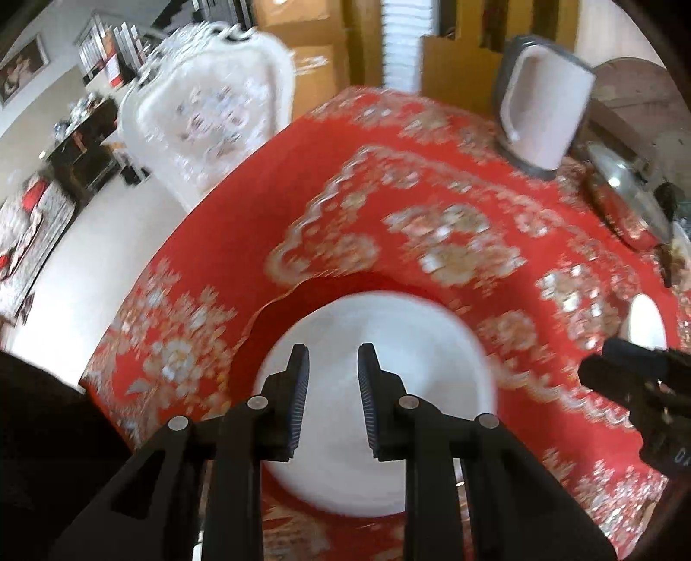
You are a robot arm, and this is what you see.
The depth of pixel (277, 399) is 8.2 cm.
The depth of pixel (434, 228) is 29.6 cm.
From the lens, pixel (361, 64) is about 78.2 cm away.
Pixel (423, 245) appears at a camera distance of 28.6 cm.
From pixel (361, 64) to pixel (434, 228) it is 93.4 cm.
